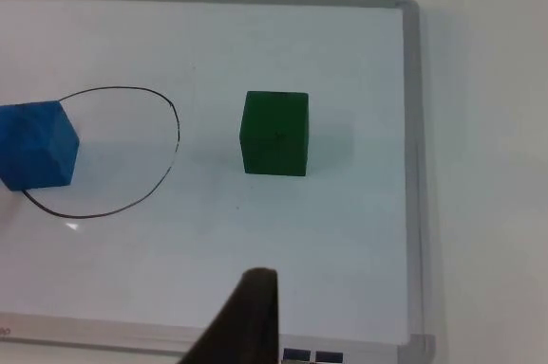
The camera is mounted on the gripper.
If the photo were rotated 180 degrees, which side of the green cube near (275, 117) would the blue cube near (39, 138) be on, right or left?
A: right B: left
A
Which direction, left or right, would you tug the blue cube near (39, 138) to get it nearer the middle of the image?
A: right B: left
A
